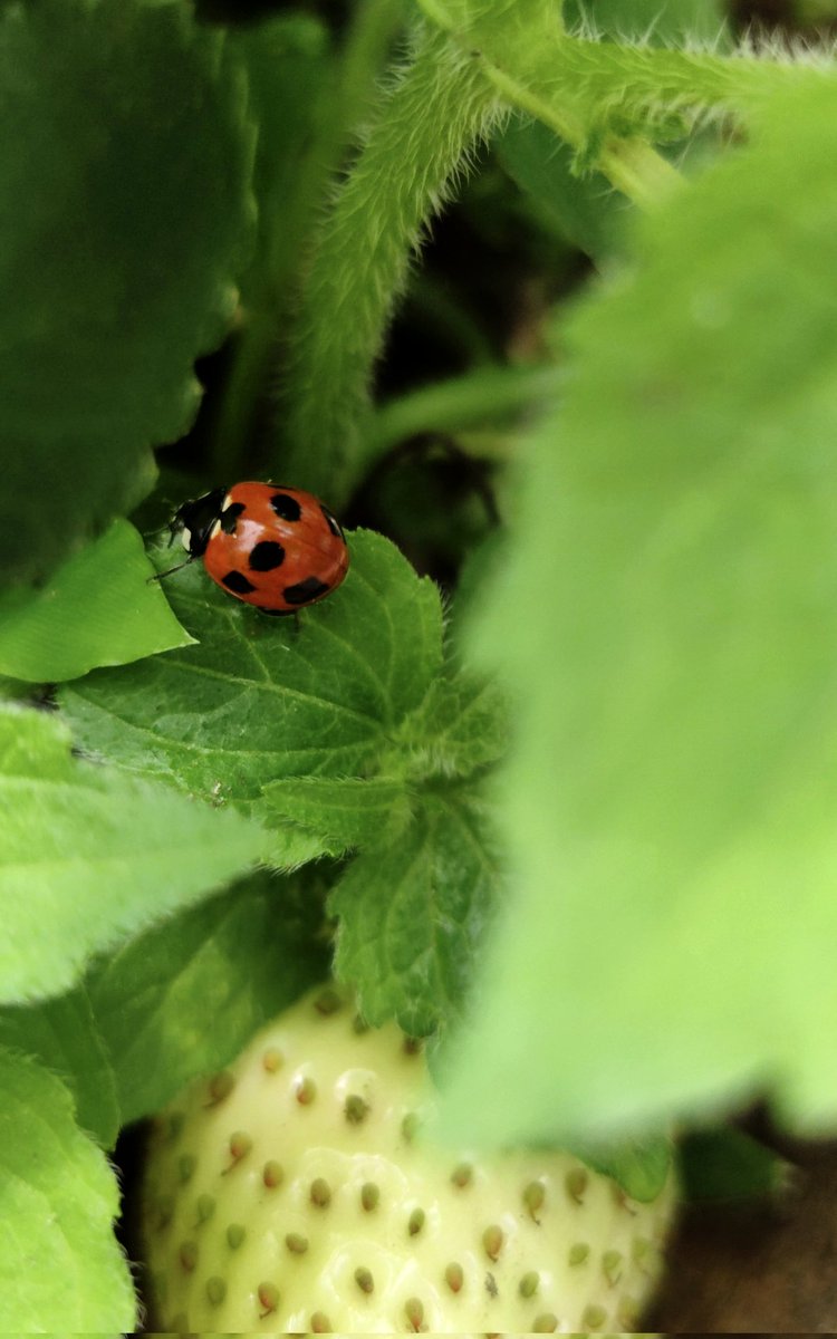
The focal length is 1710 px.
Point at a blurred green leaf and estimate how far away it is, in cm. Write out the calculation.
Pixel: (207, 985)
Edge pixels: (113, 1063), (319, 876)
Size in pixels = √((319 − 113)² + (1063 − 876)²) = 278 px
Physical size ≈ 1.3 cm
Depth = focal length × physical size ÷ size in pixels = 1710 × 1.3 ÷ 278 = 8.0 cm
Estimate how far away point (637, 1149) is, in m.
0.073
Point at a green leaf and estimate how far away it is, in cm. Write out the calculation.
Pixel: (270, 684)
Edge pixels: (83, 745), (440, 625)
Size in pixels = √((440 − 83)² + (745 − 625)²) = 377 px
Physical size ≈ 1.6 cm
Depth = focal length × physical size ÷ size in pixels = 1710 × 1.6 ÷ 377 = 7.3 cm
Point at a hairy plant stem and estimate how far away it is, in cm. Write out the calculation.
Pixel: (375, 257)
Edge pixels: (299, 478), (448, 45)
Size in pixels = √((448 − 299)² + (478 − 45)²) = 458 px
Physical size ≈ 2.0 cm
Depth = focal length × physical size ÷ size in pixels = 1710 × 2.0 ÷ 458 = 7.5 cm
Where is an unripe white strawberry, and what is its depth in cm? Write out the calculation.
Pixel: (373, 1203)
Edge pixels: (152, 1154), (657, 1267)
Size in pixels = √((657 − 152)² + (1267 − 1154)²) = 517 px
Physical size ≈ 2.3 cm
Depth = focal length × physical size ÷ size in pixels = 1710 × 2.3 ÷ 517 = 7.6 cm
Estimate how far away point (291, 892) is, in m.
0.080
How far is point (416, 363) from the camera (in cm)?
9.7
